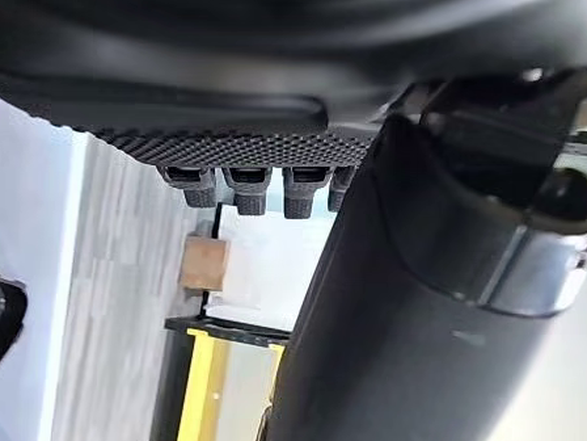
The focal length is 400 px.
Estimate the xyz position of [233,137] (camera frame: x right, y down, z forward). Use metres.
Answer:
(-0.013, -0.018, 0.086)

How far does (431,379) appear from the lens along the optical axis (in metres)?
0.062

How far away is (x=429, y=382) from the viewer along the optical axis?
2.43 inches

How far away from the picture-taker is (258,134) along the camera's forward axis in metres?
0.077

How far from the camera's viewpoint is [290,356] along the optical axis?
0.077 meters

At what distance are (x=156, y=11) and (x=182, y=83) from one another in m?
0.010

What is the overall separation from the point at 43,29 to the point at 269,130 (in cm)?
3.5

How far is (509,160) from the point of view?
0.054 m

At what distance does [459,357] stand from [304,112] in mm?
44

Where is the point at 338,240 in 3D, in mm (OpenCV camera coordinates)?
(8, 4, 66)

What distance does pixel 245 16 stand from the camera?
51 millimetres

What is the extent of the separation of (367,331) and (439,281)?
1.4 centimetres

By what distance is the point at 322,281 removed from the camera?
69mm

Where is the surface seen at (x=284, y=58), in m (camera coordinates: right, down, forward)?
(-0.001, -0.021, 0.054)

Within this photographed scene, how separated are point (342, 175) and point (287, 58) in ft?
0.290

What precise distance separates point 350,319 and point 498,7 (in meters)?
0.045

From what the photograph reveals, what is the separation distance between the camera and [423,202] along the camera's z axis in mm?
55

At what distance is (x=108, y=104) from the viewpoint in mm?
64
